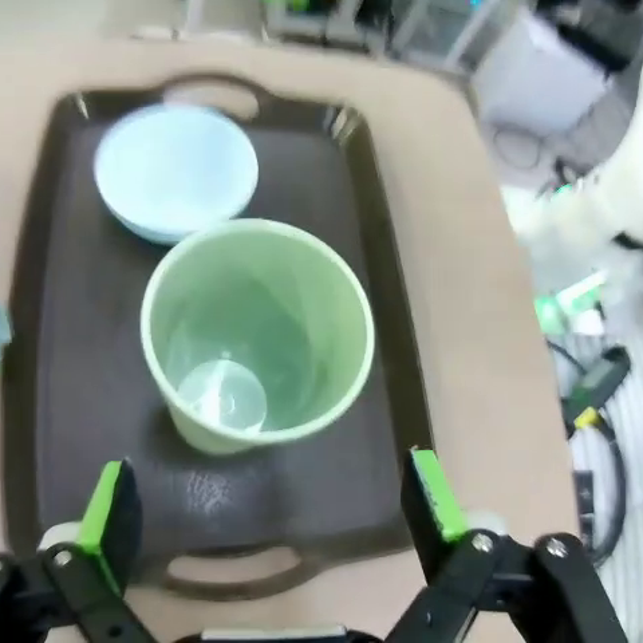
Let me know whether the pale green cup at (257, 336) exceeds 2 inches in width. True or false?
true
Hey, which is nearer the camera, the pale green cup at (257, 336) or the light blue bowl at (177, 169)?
Looks like the pale green cup.
